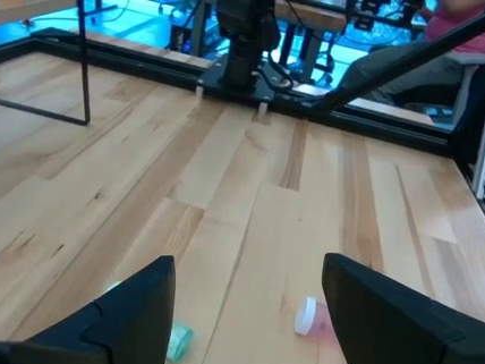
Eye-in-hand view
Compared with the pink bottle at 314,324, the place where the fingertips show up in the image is higher.
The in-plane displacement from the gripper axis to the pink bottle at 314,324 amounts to 6.4 cm right and 12.2 cm down.
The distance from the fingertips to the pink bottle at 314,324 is 19.1 cm.
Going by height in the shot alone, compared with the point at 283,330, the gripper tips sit higher.
